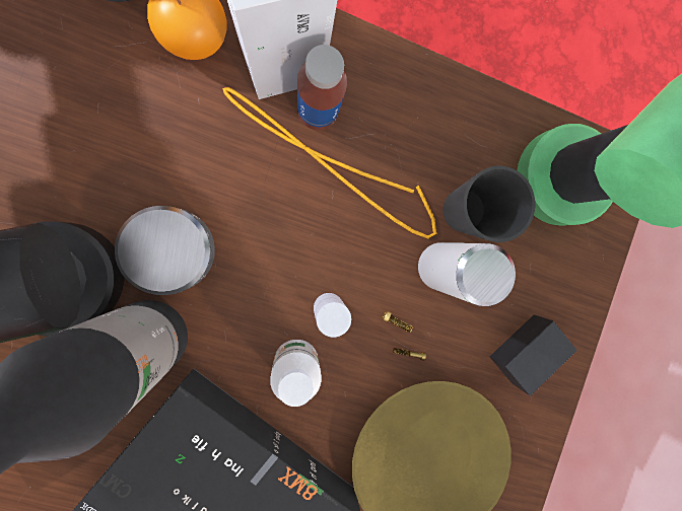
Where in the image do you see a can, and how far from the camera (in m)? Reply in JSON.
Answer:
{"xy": [163, 249], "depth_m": 0.456}

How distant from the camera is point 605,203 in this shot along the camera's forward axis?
19.52 inches

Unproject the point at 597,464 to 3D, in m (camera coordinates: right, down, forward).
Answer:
(0.391, 0.320, 0.686)

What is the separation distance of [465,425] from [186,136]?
1.417 feet

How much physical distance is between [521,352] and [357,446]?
0.652 feet

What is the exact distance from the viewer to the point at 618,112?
49.53 inches

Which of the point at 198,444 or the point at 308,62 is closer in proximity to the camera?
the point at 308,62

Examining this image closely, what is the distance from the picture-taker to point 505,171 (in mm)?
428

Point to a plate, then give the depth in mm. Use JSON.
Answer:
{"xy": [432, 451], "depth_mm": 519}

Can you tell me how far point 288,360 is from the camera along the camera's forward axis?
0.43 m

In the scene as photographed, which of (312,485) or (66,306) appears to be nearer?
(66,306)

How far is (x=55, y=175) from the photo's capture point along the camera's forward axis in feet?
1.57

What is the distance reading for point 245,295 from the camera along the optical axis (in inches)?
19.64

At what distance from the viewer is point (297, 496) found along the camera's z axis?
0.45 m

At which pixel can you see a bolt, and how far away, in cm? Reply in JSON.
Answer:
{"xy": [396, 321], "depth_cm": 50.5}

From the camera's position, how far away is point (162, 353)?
40.5 centimetres

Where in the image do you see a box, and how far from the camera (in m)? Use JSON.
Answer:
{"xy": [533, 354], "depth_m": 0.485}

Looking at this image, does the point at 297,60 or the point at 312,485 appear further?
the point at 312,485

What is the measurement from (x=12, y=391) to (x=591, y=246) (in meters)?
0.55

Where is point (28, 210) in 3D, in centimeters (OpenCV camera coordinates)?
(-29.8, -4.3, 47.8)

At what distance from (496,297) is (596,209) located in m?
0.20
